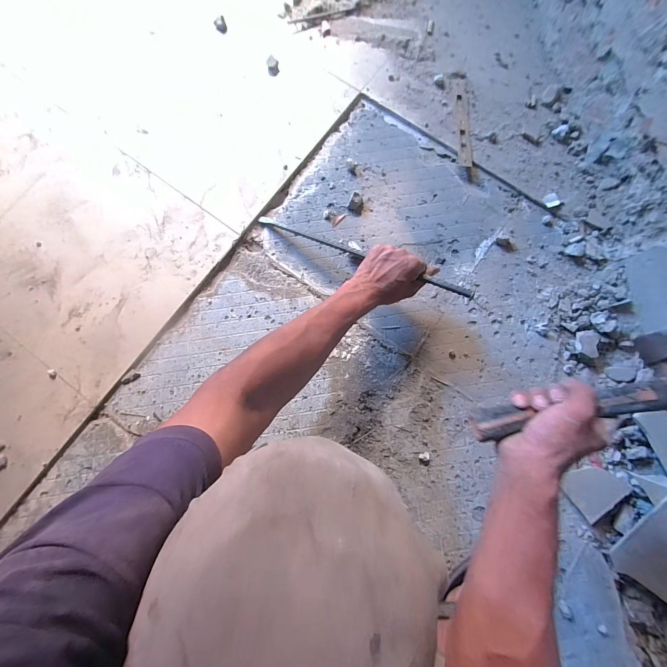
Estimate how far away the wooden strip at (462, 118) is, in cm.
60.6
